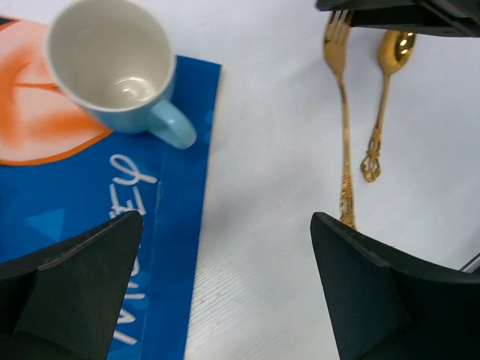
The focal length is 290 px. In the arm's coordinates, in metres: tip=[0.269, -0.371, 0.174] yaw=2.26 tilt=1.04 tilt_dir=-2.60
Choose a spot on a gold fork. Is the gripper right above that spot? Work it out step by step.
Gold fork: pixel (337, 30)
Going straight down, the gripper lands at: (195, 221)
Error right in the image ≈ 0.079 m
Error up in the image ≈ 0.128 m
Image right, in the arm's axes = (cos(yaw), sin(yaw)) = (cos(2.26), sin(2.26)) = (-0.636, 0.772)
Image up, in the arm's axes = (-sin(yaw), cos(yaw)) = (-0.772, -0.636)
Move = error right × image right + error up × image up = 0.079 × (-0.636, 0.772) + 0.128 × (-0.772, -0.636) = (-0.149, -0.020) m
Target = tip + move = (0.269, -0.371) + (-0.149, -0.020) = (0.120, -0.391) m
Length of the move = √((-0.149)² + (-0.020)²) = 0.150 m
Lined up (within 0.02 m)? 0.150 ≥ 0.02, so no
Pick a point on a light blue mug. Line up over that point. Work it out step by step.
Light blue mug: pixel (110, 59)
Going straight down, the gripper lands at: (195, 221)
Error right in the image ≈ -0.078 m
Error up in the image ≈ 0.130 m
Image right, in the arm's axes = (cos(yaw), sin(yaw)) = (cos(2.26), sin(2.26)) = (-0.636, 0.772)
Image up, in the arm's axes = (-sin(yaw), cos(yaw)) = (-0.772, -0.636)
Move = error right × image right + error up × image up = -0.078 × (-0.636, 0.772) + 0.130 × (-0.772, -0.636) = (-0.051, -0.143) m
Target = tip + move = (0.269, -0.371) + (-0.051, -0.143) = (0.218, -0.514) m
Length of the move = √((-0.051)² + (-0.143)²) = 0.152 m
Already lined up (within 0.02 m)? 0.152 ≥ 0.02, so no
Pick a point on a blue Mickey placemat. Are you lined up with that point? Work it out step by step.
Blue Mickey placemat: pixel (52, 202)
Going straight down, the gripper lands at: (195, 221)
Error right in the image ≈ -0.131 m
Error up in the image ≈ 0.017 m
Image right, in the arm's axes = (cos(yaw), sin(yaw)) = (cos(2.26), sin(2.26)) = (-0.636, 0.772)
Image up, in the arm's axes = (-sin(yaw), cos(yaw)) = (-0.772, -0.636)
Move = error right × image right + error up × image up = -0.131 × (-0.636, 0.772) + 0.017 × (-0.772, -0.636) = (0.070, -0.112) m
Target = tip + move = (0.269, -0.371) + (0.070, -0.112) = (0.339, -0.483) m
Length of the move = √(0.070² + (-0.112)²) = 0.132 m
Lined up (within 0.02 m)? 0.132 ≥ 0.02, so no
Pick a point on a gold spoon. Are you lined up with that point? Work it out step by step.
Gold spoon: pixel (397, 43)
Going straight down, the gripper lands at: (195, 221)
Error right in the image ≈ 0.225 m
Error up in the image ≈ 0.205 m
Image right, in the arm's axes = (cos(yaw), sin(yaw)) = (cos(2.26), sin(2.26)) = (-0.636, 0.772)
Image up, in the arm's axes = (-sin(yaw), cos(yaw)) = (-0.772, -0.636)
Move = error right × image right + error up × image up = 0.225 × (-0.636, 0.772) + 0.205 × (-0.772, -0.636) = (-0.301, 0.043) m
Target = tip + move = (0.269, -0.371) + (-0.301, 0.043) = (-0.032, -0.328) m
Length of the move = √((-0.301)² + 0.043²) = 0.304 m
Lined up (within 0.02 m)? 0.304 ≥ 0.02, so no
